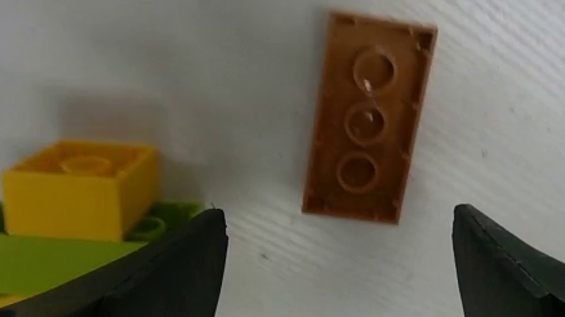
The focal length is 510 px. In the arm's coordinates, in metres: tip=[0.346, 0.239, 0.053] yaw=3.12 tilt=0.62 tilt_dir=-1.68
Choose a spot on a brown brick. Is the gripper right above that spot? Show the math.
Brown brick: pixel (368, 115)
Going straight down, the gripper lands at: (337, 190)
Gap right in the image ≈ 0.010 m
Gap up in the image ≈ 0.025 m
Image right, in the arm's axes = (cos(yaw), sin(yaw)) = (cos(3.12), sin(3.12)) = (-1.000, 0.022)
Image up, in the arm's axes = (-sin(yaw), cos(yaw)) = (-0.022, -1.000)
Move = gap right × image right + gap up × image up = 0.010 × (-1.000, 0.022) + 0.025 × (-0.022, -1.000) = (-0.011, -0.025) m
Goal = tip + move = (0.346, 0.239) + (-0.011, -0.025) = (0.335, 0.214) m
Length of the move = √((-0.011)² + (-0.025)²) = 0.027 m
Lined up (within 0.02 m)? 0.027 ≥ 0.02, so no
